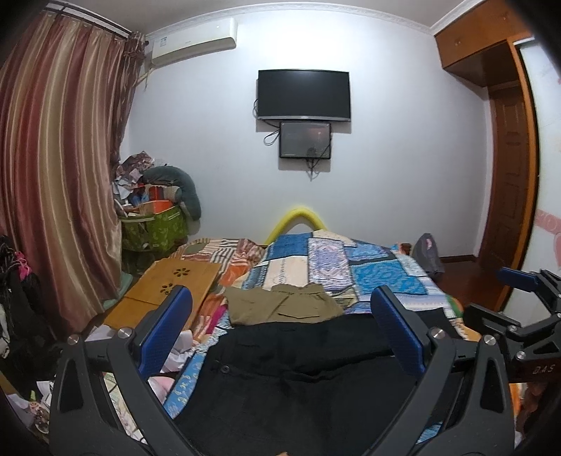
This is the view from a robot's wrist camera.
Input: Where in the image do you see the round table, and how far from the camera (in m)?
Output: not visible
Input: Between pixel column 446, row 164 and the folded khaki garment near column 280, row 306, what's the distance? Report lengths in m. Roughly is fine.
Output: about 2.0 metres
